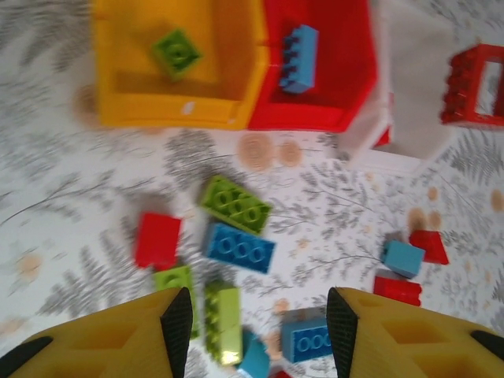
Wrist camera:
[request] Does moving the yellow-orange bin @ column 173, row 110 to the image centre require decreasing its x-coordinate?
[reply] No
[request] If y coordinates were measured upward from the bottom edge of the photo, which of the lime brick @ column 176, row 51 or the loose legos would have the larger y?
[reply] The lime brick
